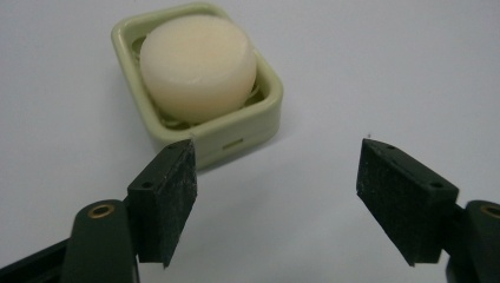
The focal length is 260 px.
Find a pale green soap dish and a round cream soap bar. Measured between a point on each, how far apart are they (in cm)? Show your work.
Pale green soap dish: pixel (236, 131), depth ≈ 14.7 cm
Round cream soap bar: pixel (198, 60), depth ≈ 14.0 cm
Gap across the image ≈ 4.4 cm
Depth gap = 14.7 − 14.0 = 0.7 cm
Total distance = √(gap across the image² + depth gap²) = √(4.4² + 0.7²) = 4.5 cm
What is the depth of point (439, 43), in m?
0.240
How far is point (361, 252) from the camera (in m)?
0.134
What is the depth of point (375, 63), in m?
0.220
